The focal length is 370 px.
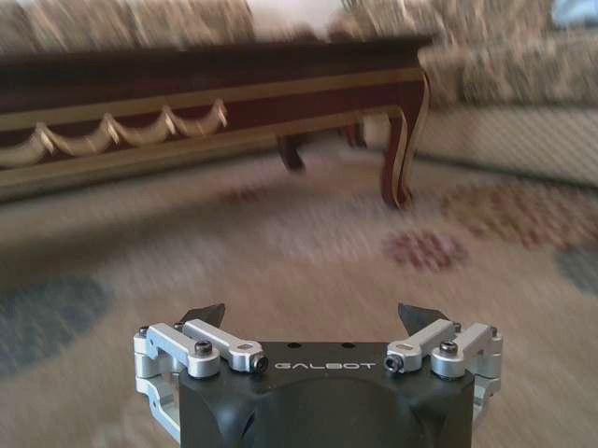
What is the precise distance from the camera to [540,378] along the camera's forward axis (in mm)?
498

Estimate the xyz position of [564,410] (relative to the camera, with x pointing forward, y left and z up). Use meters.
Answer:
(0.453, -0.338, -0.229)

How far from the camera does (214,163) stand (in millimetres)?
1705

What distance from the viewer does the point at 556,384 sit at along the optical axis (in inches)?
19.26

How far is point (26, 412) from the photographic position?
518mm

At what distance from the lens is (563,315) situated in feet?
2.017

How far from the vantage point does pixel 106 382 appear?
0.558 meters

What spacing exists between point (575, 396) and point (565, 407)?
0.089 feet

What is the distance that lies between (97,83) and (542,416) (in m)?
0.831

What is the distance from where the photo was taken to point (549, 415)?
44.8 centimetres

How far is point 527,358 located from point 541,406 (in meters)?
0.086

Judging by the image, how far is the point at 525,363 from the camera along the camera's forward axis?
0.524 metres

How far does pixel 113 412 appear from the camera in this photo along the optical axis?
50.6 cm

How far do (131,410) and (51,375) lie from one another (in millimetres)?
175

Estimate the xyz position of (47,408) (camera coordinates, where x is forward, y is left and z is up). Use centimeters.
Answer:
(52.1, 35.6, -26.1)

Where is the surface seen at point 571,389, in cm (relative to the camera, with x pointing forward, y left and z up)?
(48.0, -36.7, -21.6)
